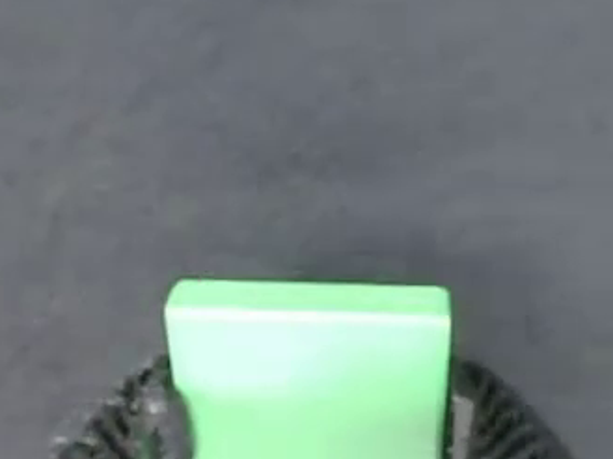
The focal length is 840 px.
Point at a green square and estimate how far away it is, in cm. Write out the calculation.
Location: (310, 405)
Edges: (184, 400), (446, 408)
Apparent span = √((446 − 184)² + (408 − 400)²) = 262 px
Real span ≈ 3.8 cm
Distance = focal length × real span / apparent span = 840 × 3.8 / 262 = 12.2 cm
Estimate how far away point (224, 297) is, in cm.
11.9
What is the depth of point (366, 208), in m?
0.131
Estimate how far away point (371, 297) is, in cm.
11.8
